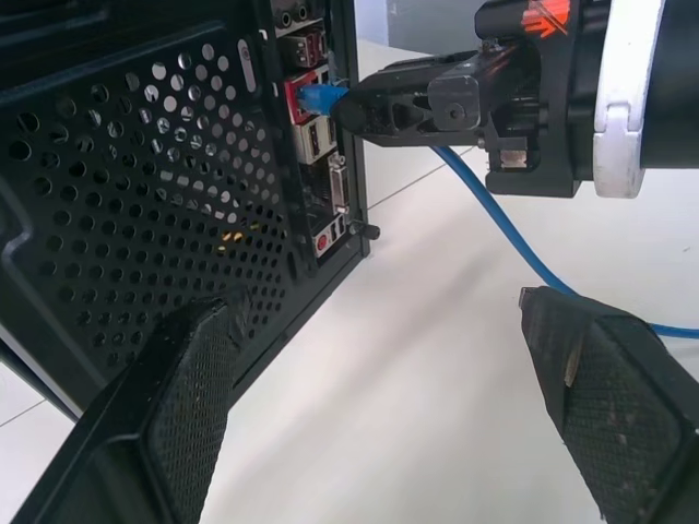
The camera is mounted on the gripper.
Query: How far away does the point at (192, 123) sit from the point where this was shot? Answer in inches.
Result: 6.1 in
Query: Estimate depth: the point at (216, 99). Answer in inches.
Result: 6.3 in
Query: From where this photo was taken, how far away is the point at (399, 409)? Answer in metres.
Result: 0.217 m
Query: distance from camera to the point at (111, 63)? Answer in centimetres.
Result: 12.4 cm
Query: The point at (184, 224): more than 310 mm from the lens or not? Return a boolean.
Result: false
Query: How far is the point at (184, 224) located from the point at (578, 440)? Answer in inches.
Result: 5.7 in
